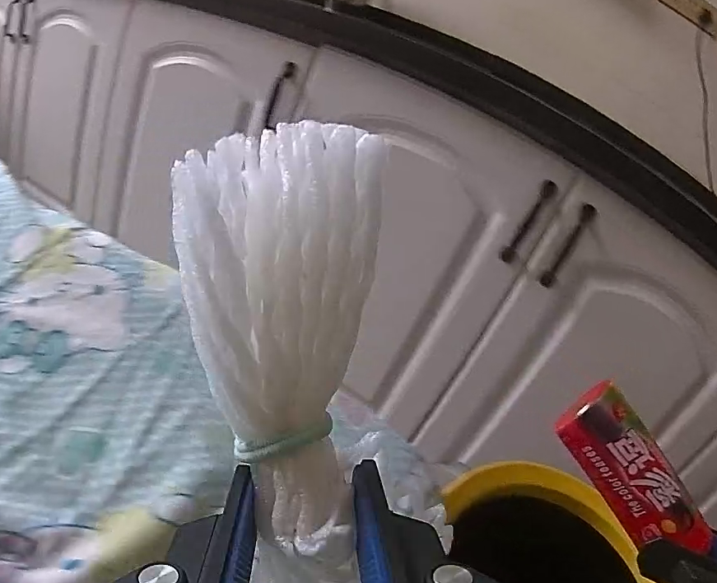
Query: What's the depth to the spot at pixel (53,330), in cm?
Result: It's about 24 cm away.
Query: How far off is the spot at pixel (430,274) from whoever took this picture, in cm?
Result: The spot at pixel (430,274) sits about 73 cm away.
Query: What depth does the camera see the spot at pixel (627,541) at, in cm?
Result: Estimated at 35 cm.
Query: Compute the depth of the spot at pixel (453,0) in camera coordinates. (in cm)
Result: Maybe 106 cm.
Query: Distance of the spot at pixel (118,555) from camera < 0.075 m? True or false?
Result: false
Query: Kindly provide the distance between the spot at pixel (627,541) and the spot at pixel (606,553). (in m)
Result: They're about 0.02 m apart.
